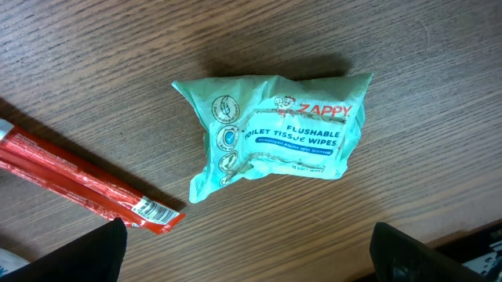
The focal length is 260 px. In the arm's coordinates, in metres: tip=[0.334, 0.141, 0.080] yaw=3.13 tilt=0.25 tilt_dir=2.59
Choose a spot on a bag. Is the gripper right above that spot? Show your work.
Bag: at (281, 122)
Where the gripper would land: (228, 156)
Gap right in the picture ≈ 0.032 m
Gap up in the picture ≈ 0.010 m
Picture right, in the arm's axes = (cos(yaw), sin(yaw)) = (cos(3.13), sin(3.13)) = (-1.000, 0.012)
Picture up, in the arm's axes = (-sin(yaw), cos(yaw)) = (-0.012, -1.000)
Move = gap right × picture right + gap up × picture up = 0.032 × (-1.000, 0.012) + 0.010 × (-0.012, -1.000) = (-0.032, -0.010) m
Target = tip + move = (0.334, 0.141) + (-0.032, -0.010) = (0.302, 0.131) m
Distance to move = √((-0.032)² + (-0.010)²) = 0.034 m
Lined up (within 0.02 m)? 0.034 ≥ 0.02, so no
